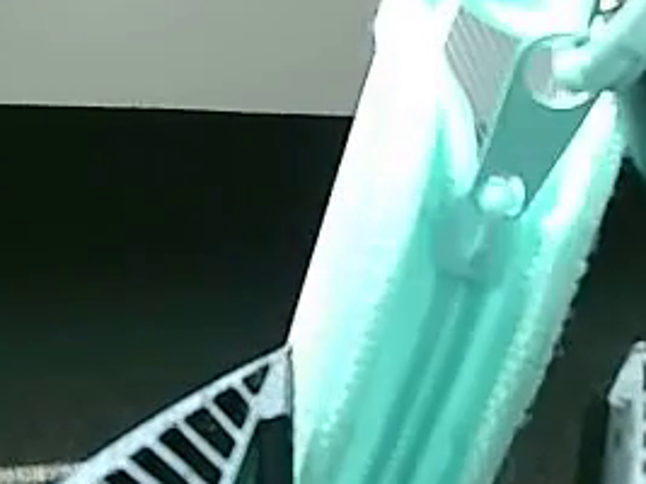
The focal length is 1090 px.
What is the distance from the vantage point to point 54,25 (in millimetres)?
348

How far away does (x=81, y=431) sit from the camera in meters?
0.391

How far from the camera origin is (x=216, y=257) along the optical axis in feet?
1.517

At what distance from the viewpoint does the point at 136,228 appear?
46.8 centimetres

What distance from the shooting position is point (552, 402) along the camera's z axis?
42.5cm

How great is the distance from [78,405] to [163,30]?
13.9 centimetres

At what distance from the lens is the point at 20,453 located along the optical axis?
0.383 meters

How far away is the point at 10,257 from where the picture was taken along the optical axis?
0.449 metres

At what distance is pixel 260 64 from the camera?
0.374 metres

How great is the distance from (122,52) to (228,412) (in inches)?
10.10

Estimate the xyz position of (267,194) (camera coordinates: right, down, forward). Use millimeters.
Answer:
(-25, -21, 490)

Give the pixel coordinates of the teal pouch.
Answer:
(400, 272)

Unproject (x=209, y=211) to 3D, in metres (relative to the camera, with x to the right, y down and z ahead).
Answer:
(-0.049, -0.013, 0.481)
